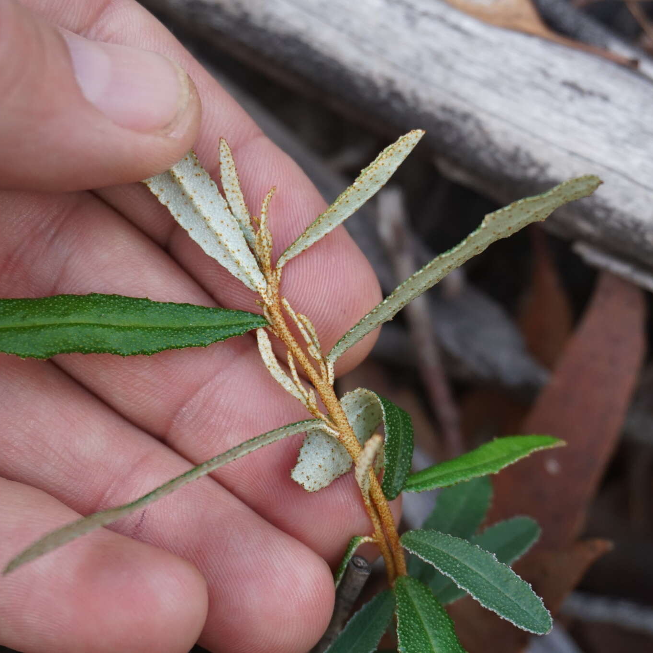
approx. length of the curled leaf at <465, 251> (centimetres) = 4.0
the curled leaf at <465, 251> / the dry brown leaf at <580, 415> distance (centimetres) = 7.1
the thin branch on ground at <420, 319> est. width (centimetres) = 0.4
d(the rust-colored scaly stem at <339, 426>, the narrow lanceolate leaf at <93, 326>) (centimetres) = 3.6
the dry brown leaf at <580, 415> measured width (centimetres) = 1.6
